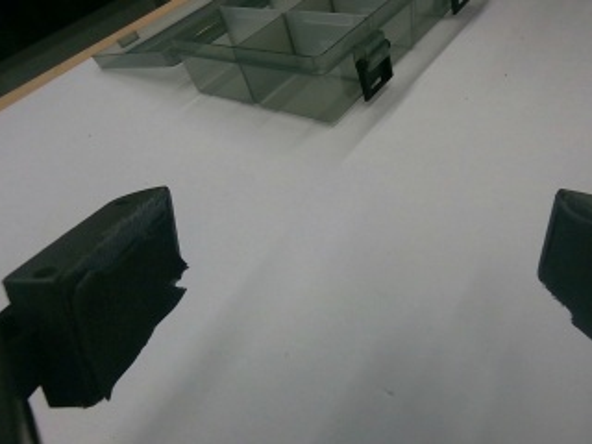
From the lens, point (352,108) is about 239 millimeters away.
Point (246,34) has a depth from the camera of 289 millimeters.
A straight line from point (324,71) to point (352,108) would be 42 millimeters long.
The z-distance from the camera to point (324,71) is 203 millimeters.
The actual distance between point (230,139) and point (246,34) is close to 92 millimeters.
